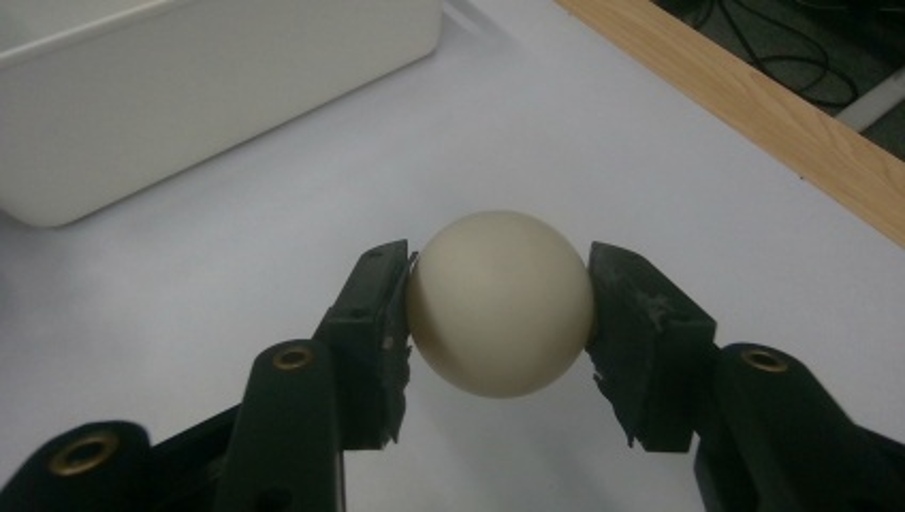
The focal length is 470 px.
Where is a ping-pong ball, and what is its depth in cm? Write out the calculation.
Position in the image: (498, 293)
Opposite edges: (408, 304), (592, 304)
Apparent size = 592 - 408 = 184 px
Actual size ≈ 3.7 cm
Distance = focal length * actual size / apparent size = 470 * 3.7 / 184 = 9.5 cm
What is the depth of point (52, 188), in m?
0.218
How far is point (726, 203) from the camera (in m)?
0.277
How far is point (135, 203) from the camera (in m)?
0.254
